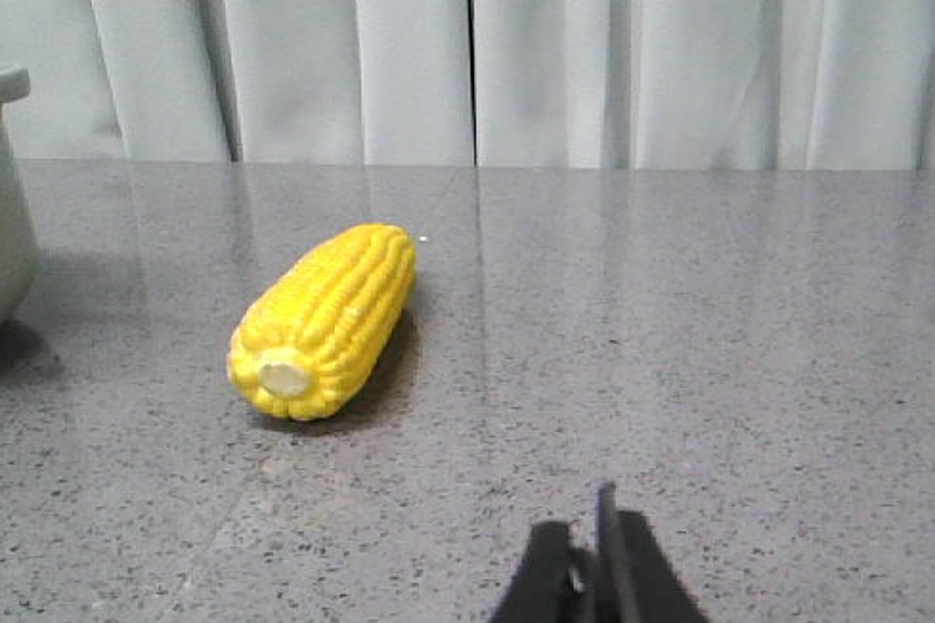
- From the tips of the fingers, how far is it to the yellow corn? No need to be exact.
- ~244 mm
